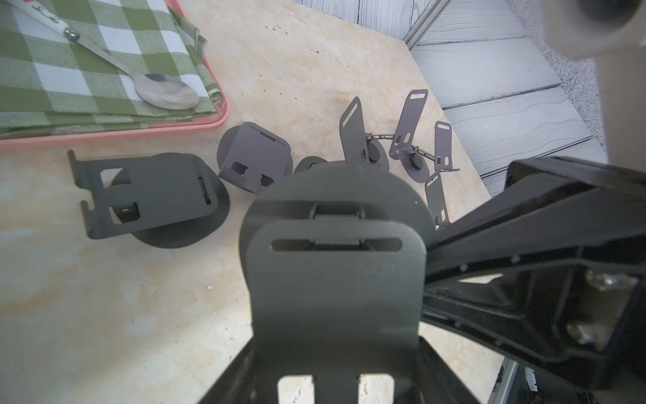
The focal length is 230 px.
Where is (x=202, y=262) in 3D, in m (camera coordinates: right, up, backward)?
(-0.110, -0.039, -0.194)

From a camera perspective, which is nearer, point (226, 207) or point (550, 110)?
point (226, 207)

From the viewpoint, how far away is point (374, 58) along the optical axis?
1.717ft

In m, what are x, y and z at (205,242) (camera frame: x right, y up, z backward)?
(-0.111, -0.024, -0.201)

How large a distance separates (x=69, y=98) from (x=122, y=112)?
0.096ft

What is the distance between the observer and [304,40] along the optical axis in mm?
395

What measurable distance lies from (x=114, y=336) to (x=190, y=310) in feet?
0.145

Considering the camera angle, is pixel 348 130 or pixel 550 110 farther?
pixel 550 110

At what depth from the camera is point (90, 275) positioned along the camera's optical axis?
0.508ft

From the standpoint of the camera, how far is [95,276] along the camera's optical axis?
0.156 meters

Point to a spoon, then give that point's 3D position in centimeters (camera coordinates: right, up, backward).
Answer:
(167,92), at (-15.3, 10.6, -21.1)

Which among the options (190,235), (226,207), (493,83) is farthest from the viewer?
(493,83)

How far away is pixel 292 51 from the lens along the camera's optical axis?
0.366 meters

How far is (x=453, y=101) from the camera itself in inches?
25.05

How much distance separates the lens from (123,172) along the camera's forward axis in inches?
6.94

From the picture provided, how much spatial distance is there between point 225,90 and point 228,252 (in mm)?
185

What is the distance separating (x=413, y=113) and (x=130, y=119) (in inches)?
12.51

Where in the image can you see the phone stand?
[335,266]

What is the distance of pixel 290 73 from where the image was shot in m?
0.343
